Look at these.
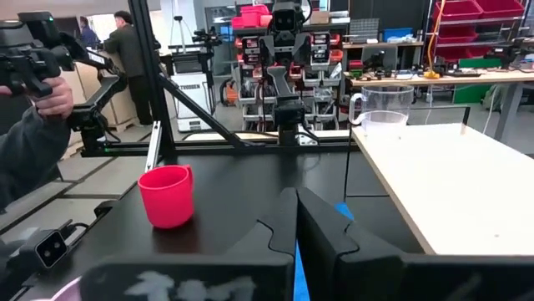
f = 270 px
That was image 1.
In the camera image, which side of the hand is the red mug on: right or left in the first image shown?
Left.
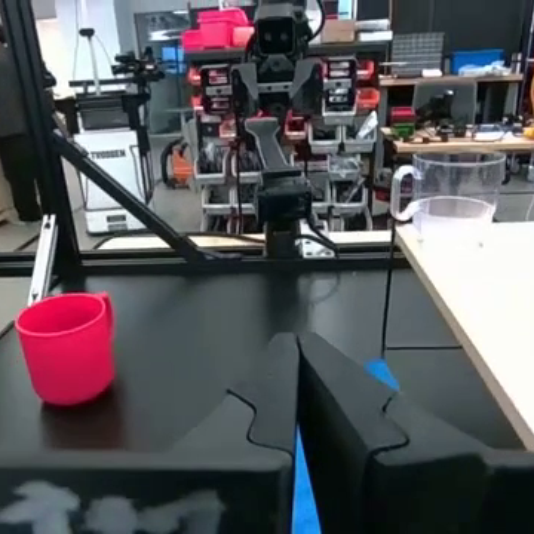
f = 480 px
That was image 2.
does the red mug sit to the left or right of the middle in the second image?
Left.
